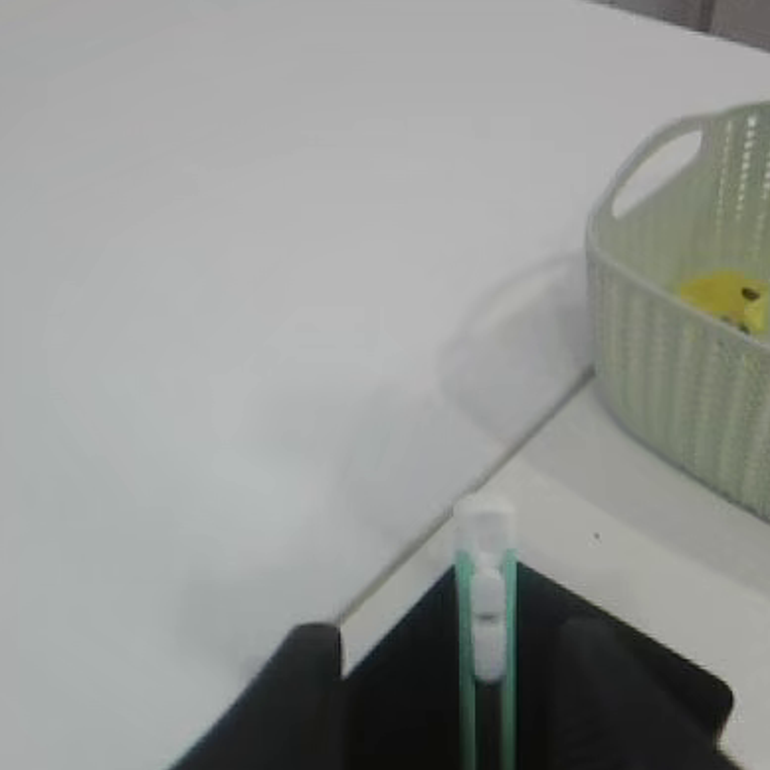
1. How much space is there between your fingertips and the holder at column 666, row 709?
3.3 centimetres.
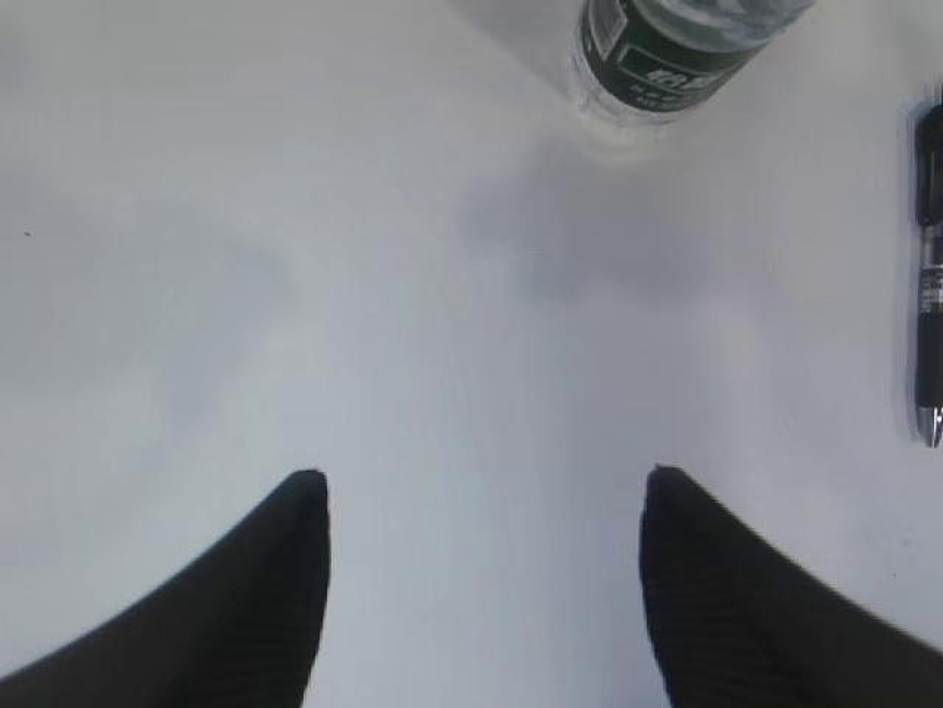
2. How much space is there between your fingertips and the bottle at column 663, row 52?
15.2 centimetres.
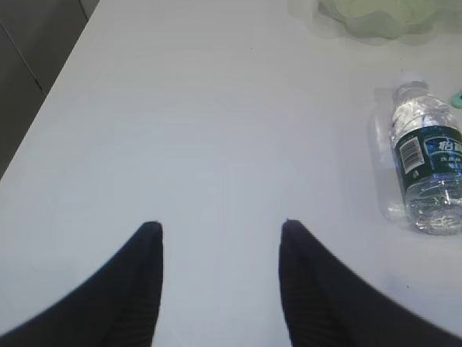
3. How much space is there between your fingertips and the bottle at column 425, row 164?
28.4 centimetres.
